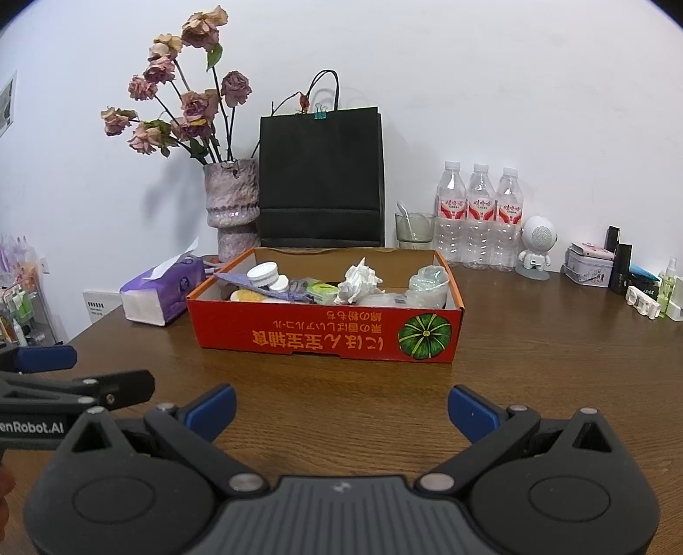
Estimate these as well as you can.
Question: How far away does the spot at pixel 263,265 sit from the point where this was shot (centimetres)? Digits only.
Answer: 43.4

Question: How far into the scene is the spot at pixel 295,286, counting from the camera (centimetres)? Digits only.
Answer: 47.9

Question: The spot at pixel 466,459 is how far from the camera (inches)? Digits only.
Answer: 2.4

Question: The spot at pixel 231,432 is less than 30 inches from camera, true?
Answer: Yes.

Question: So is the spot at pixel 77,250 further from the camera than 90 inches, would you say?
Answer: No.

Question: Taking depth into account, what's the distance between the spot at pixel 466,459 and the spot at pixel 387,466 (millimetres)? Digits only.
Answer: 204

